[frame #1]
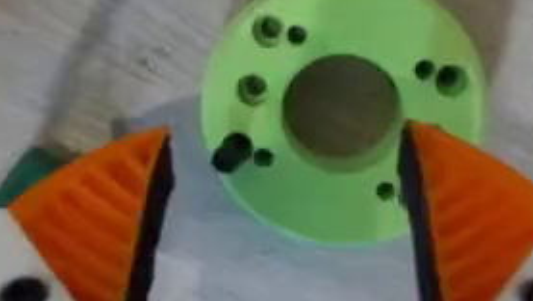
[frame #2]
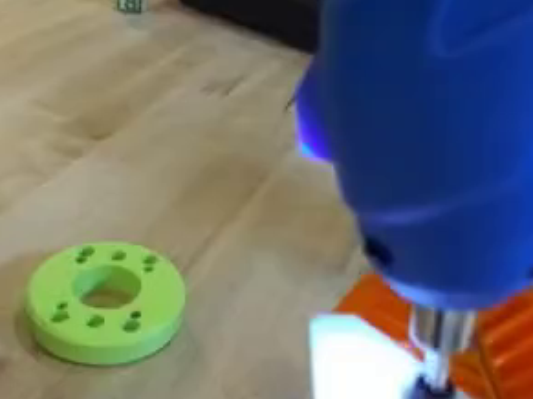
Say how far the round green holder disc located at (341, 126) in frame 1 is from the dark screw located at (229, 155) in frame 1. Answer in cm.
It comes to 4.2 cm.
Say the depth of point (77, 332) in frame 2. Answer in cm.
The depth is 35.6 cm.
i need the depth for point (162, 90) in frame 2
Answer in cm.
Its depth is about 66.5 cm.
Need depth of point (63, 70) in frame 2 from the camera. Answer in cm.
66.9 cm or so.
